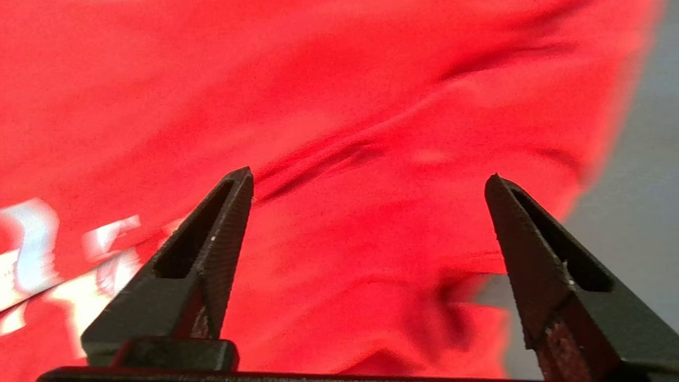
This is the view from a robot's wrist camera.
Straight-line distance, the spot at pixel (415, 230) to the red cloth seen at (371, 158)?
The vector from the spot at pixel (415, 230) to the red cloth seen at (371, 158) has a length of 1.6 inches.
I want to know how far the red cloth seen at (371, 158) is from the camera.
The red cloth seen at (371, 158) lies at roughly 6.5 inches from the camera.
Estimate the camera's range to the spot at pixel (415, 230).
From where the picture was taken, the spot at pixel (415, 230) is about 6.6 inches away.
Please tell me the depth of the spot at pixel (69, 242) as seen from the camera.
The distance between the lens and the spot at pixel (69, 242) is 7.0 inches.
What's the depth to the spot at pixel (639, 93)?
As far as I can tell, the spot at pixel (639, 93) is 6.4 inches from the camera.
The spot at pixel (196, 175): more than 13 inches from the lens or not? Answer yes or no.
No
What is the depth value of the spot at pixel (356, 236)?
The range from the camera to the spot at pixel (356, 236) is 6.6 inches.
